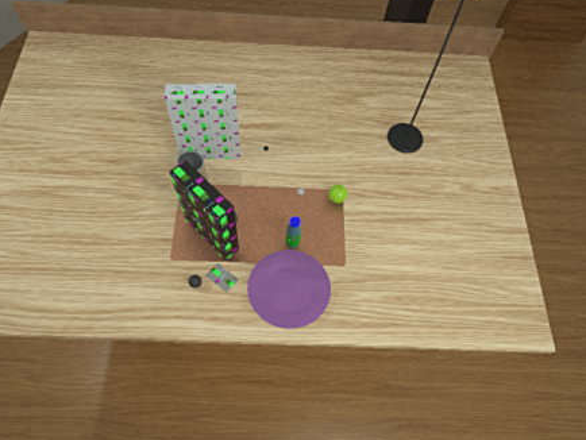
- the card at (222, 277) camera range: 1.33 m
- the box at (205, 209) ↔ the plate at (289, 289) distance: 0.35 m
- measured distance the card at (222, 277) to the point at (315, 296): 0.28 m
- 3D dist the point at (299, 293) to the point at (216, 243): 0.28 m
